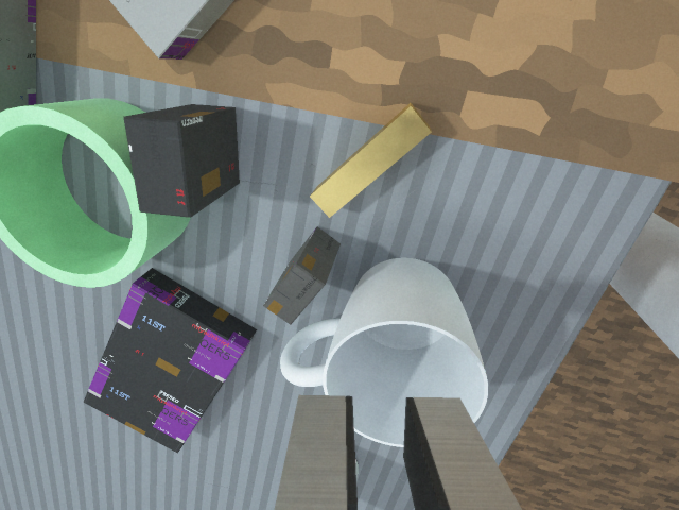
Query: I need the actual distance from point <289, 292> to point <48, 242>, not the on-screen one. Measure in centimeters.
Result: 14.2 centimeters
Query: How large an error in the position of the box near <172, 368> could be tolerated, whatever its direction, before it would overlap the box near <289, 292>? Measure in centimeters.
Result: 5.6 centimeters
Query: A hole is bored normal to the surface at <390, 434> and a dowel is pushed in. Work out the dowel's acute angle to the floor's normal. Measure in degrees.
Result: 89 deg
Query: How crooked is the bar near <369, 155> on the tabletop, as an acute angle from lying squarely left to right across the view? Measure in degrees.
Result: 43 deg
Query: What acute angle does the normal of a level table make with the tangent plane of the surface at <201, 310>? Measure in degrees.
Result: 0 deg
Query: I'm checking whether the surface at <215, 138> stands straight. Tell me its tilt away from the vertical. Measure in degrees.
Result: 0 deg
